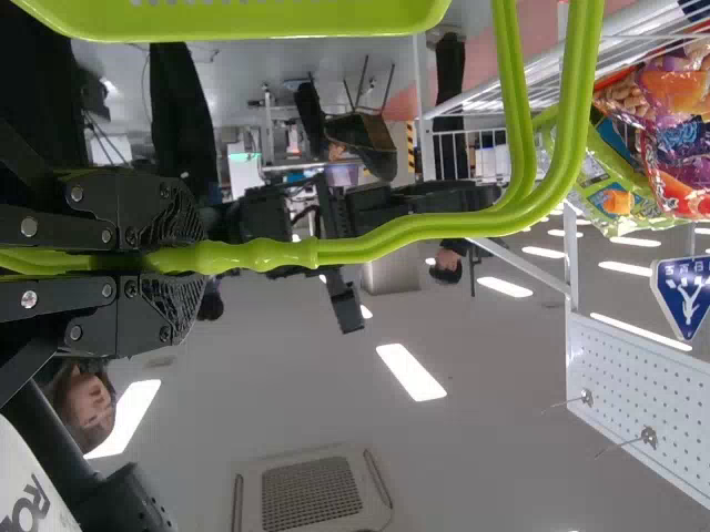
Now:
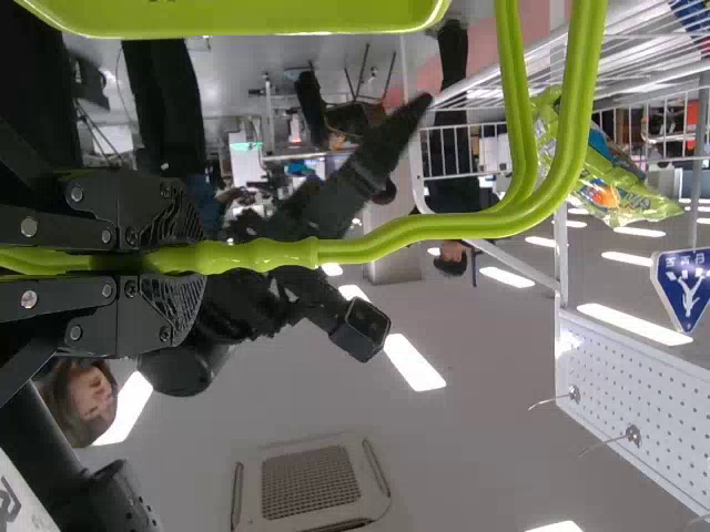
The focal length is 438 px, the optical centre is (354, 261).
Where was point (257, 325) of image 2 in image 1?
moved
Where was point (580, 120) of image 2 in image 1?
moved
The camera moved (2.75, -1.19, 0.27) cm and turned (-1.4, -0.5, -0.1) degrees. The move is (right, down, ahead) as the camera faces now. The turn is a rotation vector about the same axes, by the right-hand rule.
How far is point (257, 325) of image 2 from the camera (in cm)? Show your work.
Match in image 1: it moved, so can't triangulate
Depth by eye ≈ 32.0 cm
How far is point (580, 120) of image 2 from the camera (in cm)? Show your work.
Match in image 1: it moved, so can't triangulate
Depth by eye ≈ 12.6 cm
